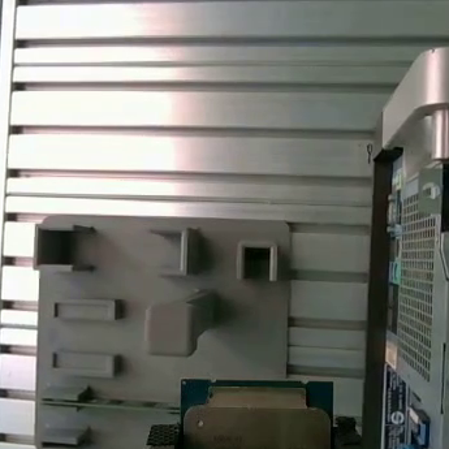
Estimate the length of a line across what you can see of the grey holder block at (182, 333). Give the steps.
Real size ≈ 3.2 cm
Edge pixels: (182, 301), (182, 357)
Size in the image = 357 − 301 = 56 px
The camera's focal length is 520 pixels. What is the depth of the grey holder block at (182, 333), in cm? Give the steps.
Depth = focal length × real size / size in the image = 520 × 3.2 / 56 = 29.7 cm
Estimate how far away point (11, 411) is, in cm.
46.2
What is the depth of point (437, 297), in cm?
27.3
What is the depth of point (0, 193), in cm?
46.9
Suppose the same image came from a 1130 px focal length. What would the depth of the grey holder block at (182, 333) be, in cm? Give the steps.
Depth = focal length × real size / size in the image = 1130 × 3.2 / 56 = 64.6 cm
